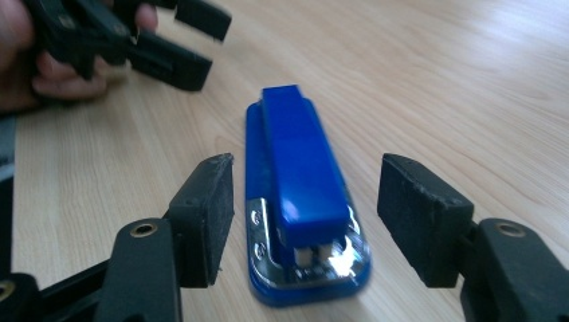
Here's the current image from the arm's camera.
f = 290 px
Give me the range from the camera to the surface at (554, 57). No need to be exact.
0.24 m.

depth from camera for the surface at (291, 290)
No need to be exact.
0.13 m.

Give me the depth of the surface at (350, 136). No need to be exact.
0.20 m.

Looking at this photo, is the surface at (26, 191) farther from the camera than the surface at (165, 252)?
Yep.

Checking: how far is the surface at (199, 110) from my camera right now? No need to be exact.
0.22 m.

